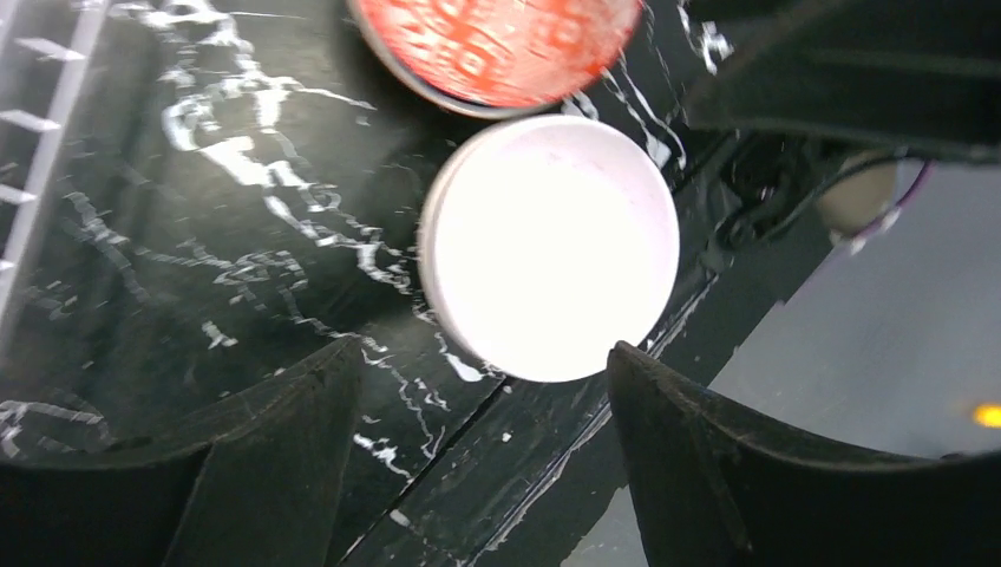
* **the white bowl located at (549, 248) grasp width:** 11.6 cm.
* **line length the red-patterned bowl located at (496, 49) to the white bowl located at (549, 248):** 10.5 cm.
